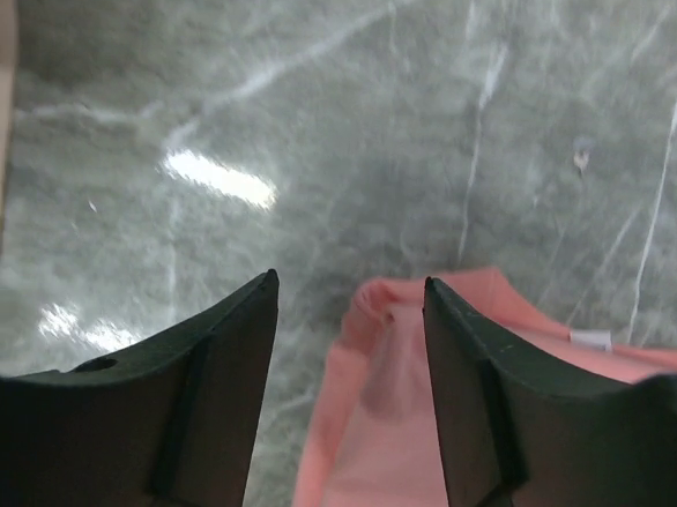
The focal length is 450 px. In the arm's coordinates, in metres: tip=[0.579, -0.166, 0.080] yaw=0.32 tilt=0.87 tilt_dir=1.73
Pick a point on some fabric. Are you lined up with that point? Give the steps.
Fabric: pixel (371, 454)
Where the gripper would land if lowered straight down: (333, 268)
Error right in the image: about 0.012 m
Error up in the image: about -0.070 m
Image right, in the arm's axes = (cos(yaw), sin(yaw)) = (cos(0.32), sin(0.32)) = (0.949, 0.315)
Image up, in the arm's axes = (-sin(yaw), cos(yaw)) = (-0.315, 0.949)
Move = error right * image right + error up * image up = 0.012 * (0.949, 0.315) + (-0.070) * (-0.315, 0.949) = (0.033, -0.063) m
Goal = tip + move = (0.579, -0.166) + (0.033, -0.063) = (0.612, -0.229) m
Length of the move = sqrt(0.033^2 + (-0.063)^2) = 0.071 m
Lined up (within 0.02 m)? 0.071 >= 0.02, so no
